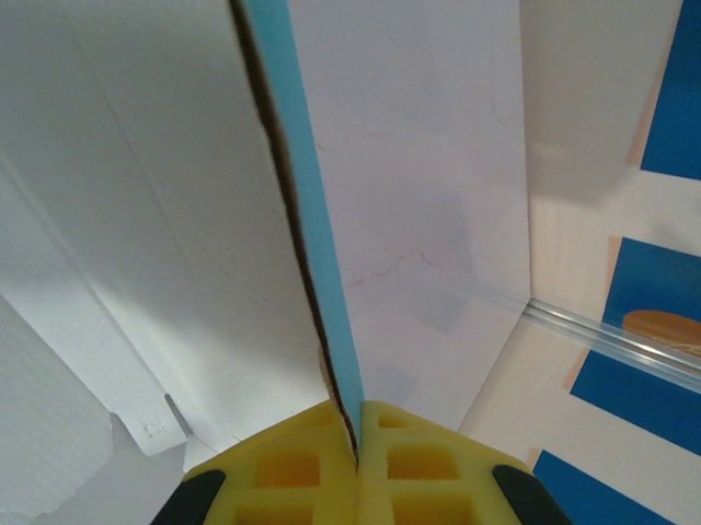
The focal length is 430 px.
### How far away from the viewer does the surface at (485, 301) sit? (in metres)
0.627

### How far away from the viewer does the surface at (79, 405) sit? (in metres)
0.194

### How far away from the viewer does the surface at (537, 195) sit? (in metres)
0.624

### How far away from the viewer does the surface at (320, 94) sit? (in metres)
0.253

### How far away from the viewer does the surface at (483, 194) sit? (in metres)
0.489

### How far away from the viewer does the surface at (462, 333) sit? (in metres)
0.595

